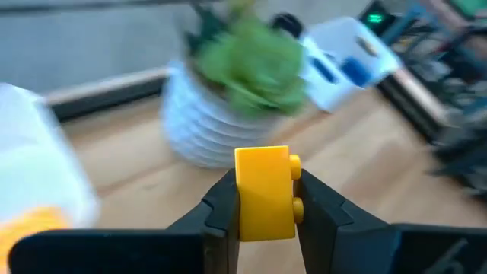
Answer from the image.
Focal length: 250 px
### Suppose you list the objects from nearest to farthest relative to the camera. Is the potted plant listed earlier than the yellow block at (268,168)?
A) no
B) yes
A

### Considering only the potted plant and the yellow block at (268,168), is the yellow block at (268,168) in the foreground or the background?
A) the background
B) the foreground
B

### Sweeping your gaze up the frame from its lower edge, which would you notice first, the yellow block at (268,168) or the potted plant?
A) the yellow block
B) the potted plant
A

